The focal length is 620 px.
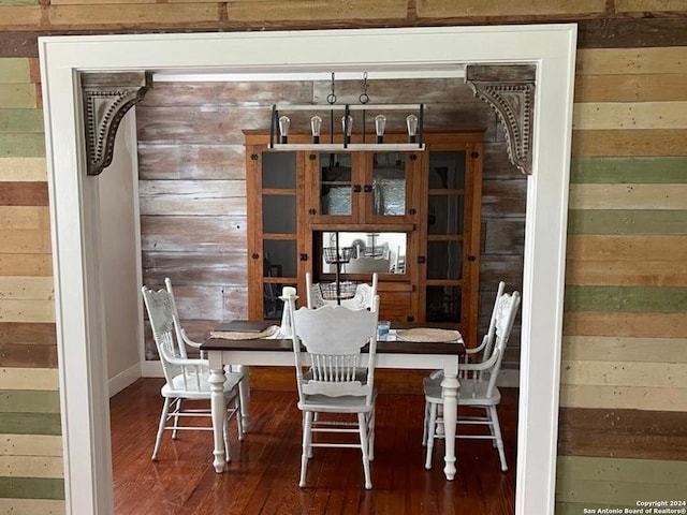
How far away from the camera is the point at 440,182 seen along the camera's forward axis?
4.42m

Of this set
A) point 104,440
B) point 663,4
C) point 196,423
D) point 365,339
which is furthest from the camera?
point 196,423

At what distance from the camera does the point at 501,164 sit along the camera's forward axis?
462 cm

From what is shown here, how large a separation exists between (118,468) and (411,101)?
315cm

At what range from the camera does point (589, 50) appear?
1.85m

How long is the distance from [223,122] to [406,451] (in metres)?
2.78

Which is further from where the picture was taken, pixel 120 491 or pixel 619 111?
pixel 120 491

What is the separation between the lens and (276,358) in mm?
3186

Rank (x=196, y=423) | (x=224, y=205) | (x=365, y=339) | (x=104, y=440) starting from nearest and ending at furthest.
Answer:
(x=104, y=440) → (x=365, y=339) → (x=196, y=423) → (x=224, y=205)

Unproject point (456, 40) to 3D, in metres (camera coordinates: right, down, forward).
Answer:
(0.34, -0.66, 1.87)

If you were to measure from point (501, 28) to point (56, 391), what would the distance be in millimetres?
1898

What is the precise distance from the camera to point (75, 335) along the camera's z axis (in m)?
2.09

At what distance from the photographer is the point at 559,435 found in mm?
1990

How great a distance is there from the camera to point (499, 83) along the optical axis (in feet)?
6.23

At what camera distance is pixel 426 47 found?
1.88 metres

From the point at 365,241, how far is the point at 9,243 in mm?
2819

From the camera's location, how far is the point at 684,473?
6.47 ft

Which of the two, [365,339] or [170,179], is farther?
[170,179]

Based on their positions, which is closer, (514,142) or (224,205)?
(514,142)

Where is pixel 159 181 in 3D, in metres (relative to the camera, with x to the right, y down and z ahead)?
(-1.45, -0.60, 4.86)

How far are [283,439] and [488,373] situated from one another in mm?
1380

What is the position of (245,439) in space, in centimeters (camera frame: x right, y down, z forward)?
(-60, 111, 375)

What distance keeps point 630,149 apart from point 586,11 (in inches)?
17.1
